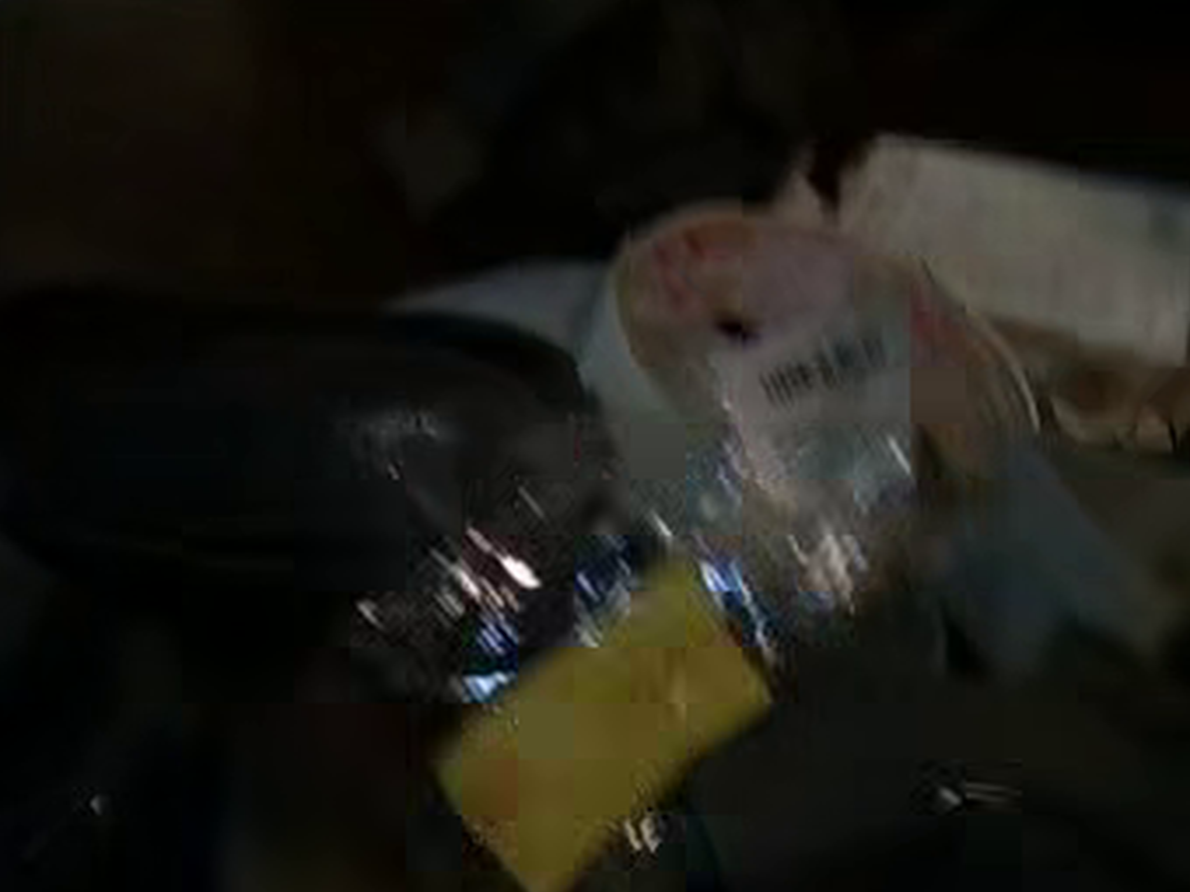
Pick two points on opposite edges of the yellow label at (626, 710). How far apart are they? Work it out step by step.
Actual span ≈ 2.9 cm
Endpoints: (480, 841), (726, 622)
Span in pixels = √((726 − 480)² + (841 − 622)²) = 329 px
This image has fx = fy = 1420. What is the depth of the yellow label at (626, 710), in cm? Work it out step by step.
Distance from the camera = focal length × actual span / span in pixels = 1420 × 2.9 / 329 = 12.5 cm
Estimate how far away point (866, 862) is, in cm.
10.9
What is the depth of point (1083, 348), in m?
0.285
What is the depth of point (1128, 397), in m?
0.290
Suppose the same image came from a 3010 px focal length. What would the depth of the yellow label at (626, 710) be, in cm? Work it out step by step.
Distance from the camera = focal length × actual span / span in pixels = 3010 × 2.9 / 329 = 26.5 cm
